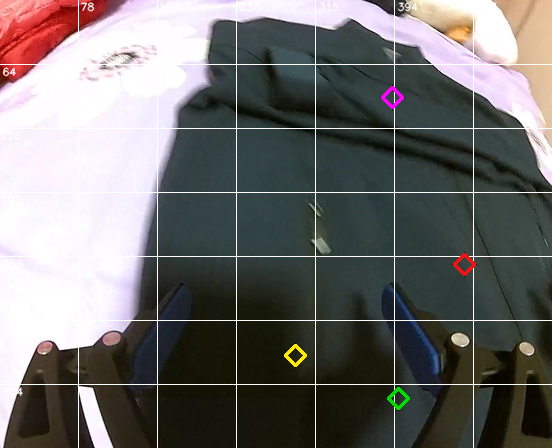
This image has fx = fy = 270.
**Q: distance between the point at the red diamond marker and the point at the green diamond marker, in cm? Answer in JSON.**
{"estimate_cm": 11.7}

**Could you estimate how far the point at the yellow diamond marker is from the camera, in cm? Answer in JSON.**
{"estimate_cm": 12.2}

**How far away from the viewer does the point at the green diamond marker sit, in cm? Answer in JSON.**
{"estimate_cm": 11.3}

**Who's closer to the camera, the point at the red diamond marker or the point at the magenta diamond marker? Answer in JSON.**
{"estimate": "point at the red diamond marker"}

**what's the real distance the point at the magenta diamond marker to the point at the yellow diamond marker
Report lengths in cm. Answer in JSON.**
{"estimate_cm": 26.3}

